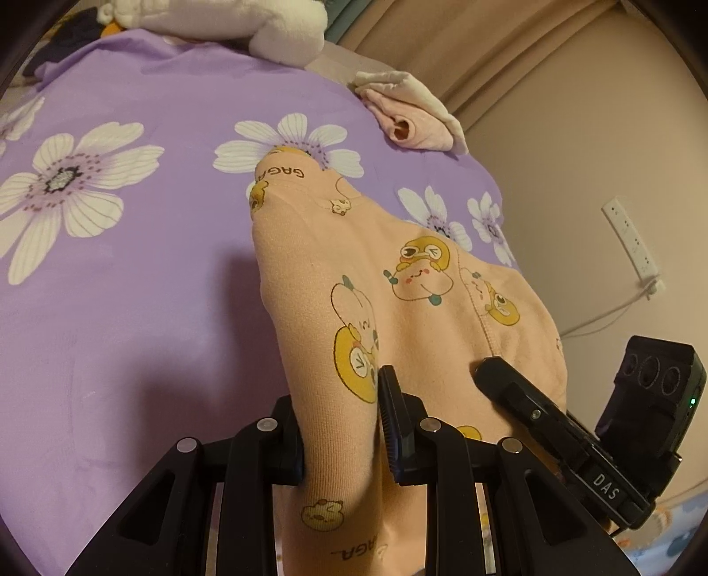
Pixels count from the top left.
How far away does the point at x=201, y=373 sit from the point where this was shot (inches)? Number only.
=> 6.7
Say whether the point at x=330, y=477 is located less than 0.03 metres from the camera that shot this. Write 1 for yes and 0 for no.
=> 0
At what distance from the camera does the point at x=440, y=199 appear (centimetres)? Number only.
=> 54.0
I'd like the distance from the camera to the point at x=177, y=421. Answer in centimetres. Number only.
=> 14.5
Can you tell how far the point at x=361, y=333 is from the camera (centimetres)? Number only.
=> 9.9
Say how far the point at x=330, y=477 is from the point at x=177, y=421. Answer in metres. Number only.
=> 0.138
